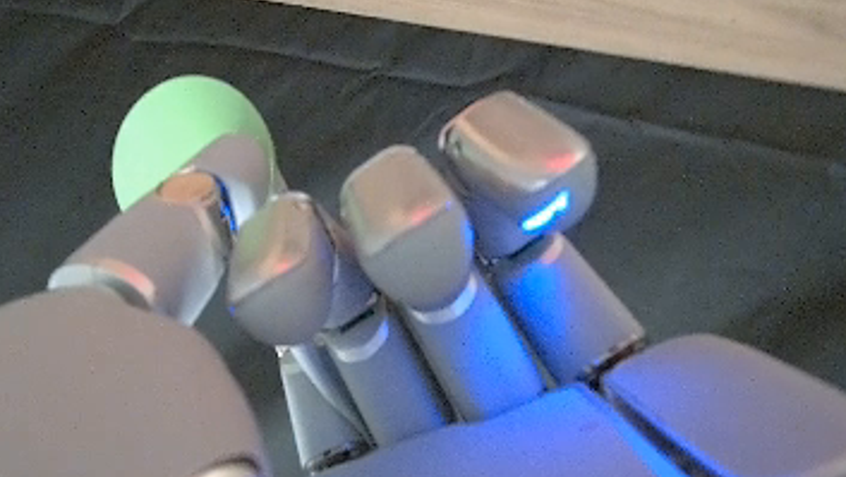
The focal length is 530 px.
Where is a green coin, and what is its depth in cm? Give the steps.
Pixel: (195, 109)
Edge pixels: (112, 154), (254, 110)
Size in pixels = √((254 - 112)² + (154 - 110)²) = 149 px
Real size ≈ 3.5 cm
Distance = focal length · real size / size in pixels = 530 · 3.5 / 149 = 12.4 cm
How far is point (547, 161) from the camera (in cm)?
7.8
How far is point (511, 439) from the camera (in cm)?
7.5
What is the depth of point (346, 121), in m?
0.532
